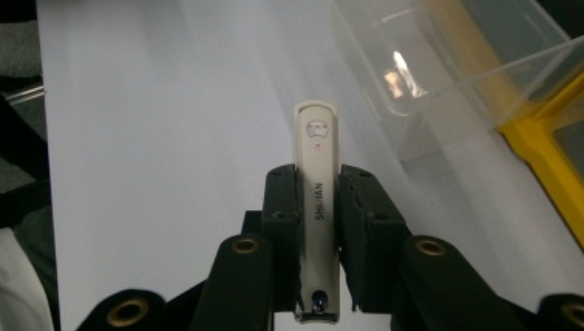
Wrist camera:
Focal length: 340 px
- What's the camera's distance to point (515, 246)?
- Around 8.3 inches
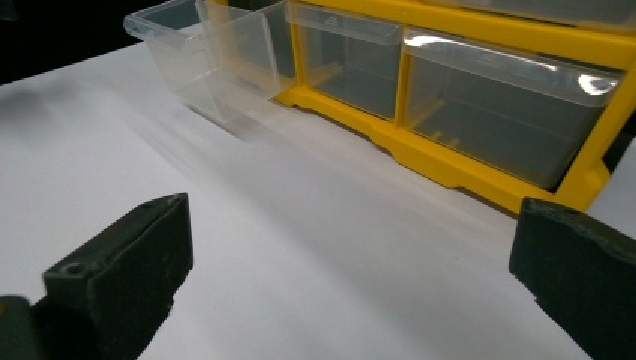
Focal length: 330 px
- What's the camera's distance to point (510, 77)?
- Around 7.0 inches
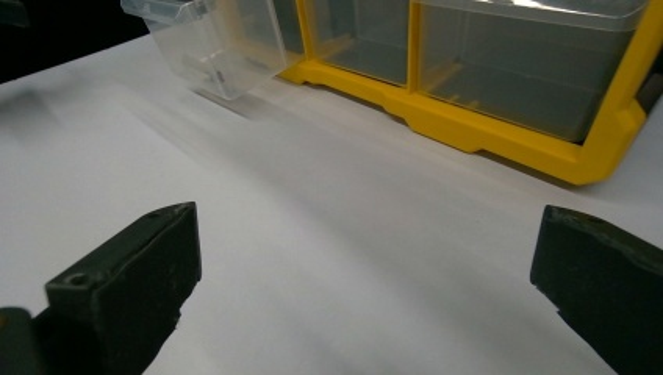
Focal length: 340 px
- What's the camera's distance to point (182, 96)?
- Around 14.6 inches
